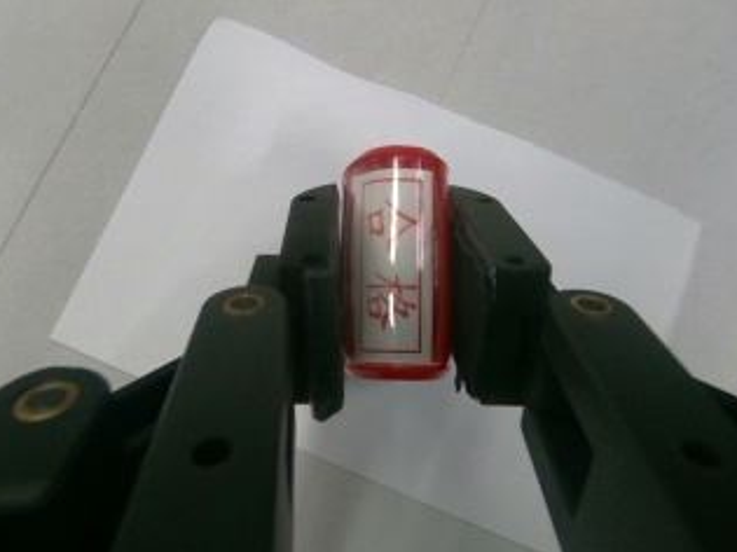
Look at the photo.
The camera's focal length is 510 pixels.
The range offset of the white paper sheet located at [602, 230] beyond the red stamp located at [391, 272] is 0.044 m.
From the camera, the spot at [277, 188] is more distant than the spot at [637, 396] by 0.079 m.
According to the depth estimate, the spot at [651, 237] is 0.147 m from the camera.
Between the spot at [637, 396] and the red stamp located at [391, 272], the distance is 0.051 m.
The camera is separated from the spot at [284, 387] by 0.064 m.
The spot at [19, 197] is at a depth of 0.136 m.
